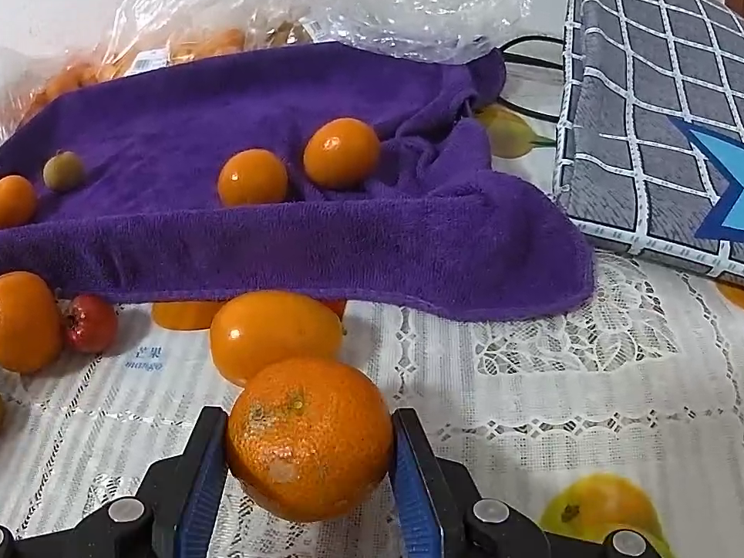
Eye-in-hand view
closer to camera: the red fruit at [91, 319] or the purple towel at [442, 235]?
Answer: the purple towel
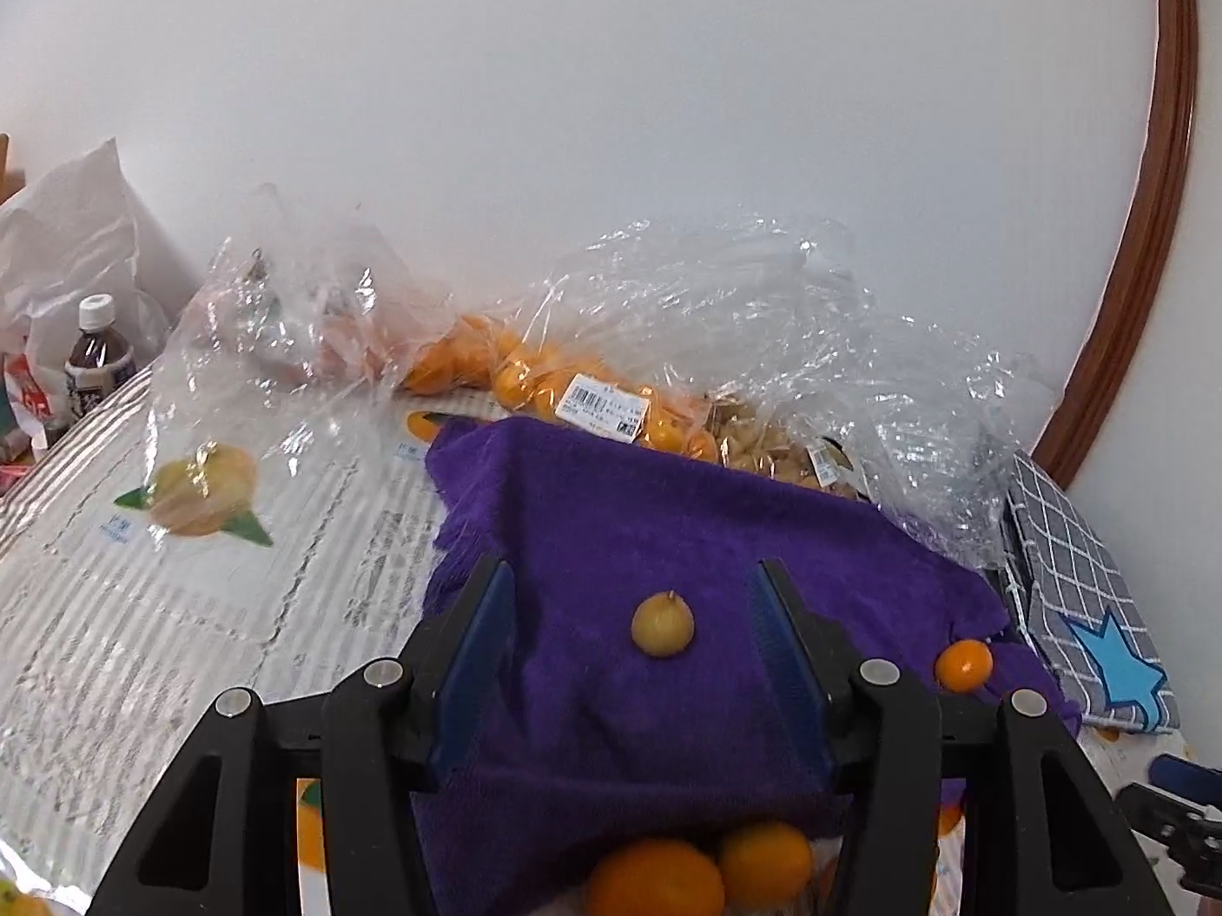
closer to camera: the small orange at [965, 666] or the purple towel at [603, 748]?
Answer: the purple towel
